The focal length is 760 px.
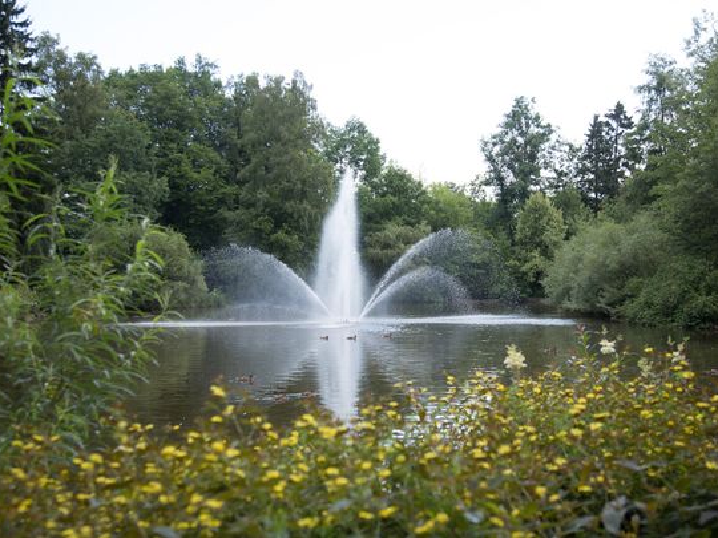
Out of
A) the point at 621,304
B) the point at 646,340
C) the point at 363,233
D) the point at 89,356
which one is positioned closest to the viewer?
the point at 89,356

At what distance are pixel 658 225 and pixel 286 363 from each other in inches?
773

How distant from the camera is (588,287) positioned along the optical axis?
3331cm

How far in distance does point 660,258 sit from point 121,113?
3157 centimetres

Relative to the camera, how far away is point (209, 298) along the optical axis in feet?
134

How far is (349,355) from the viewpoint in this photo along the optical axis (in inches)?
694

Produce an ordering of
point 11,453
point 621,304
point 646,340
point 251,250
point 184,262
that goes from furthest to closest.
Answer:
point 251,250, point 184,262, point 621,304, point 646,340, point 11,453

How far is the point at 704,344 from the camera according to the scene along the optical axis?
64.3ft

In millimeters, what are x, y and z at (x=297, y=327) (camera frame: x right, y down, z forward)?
(-2251, 2128, 27490)

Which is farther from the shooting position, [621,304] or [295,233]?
[295,233]

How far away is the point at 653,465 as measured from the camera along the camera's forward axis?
3.89 metres

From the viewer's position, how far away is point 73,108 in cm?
4380

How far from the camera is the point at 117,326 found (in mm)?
4669

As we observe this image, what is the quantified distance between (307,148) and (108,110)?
40.3ft

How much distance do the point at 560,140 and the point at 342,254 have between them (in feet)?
107

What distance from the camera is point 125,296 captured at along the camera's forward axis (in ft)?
15.6

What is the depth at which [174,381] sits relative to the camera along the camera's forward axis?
13055mm

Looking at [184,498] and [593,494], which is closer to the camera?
[184,498]

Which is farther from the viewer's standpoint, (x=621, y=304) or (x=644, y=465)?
(x=621, y=304)

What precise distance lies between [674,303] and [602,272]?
578cm

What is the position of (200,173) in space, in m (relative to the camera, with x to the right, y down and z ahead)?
(-10.94, -6.59, 51.93)

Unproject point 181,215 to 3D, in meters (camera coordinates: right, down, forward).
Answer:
(-12.37, -3.71, 52.54)

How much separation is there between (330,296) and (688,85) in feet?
67.8
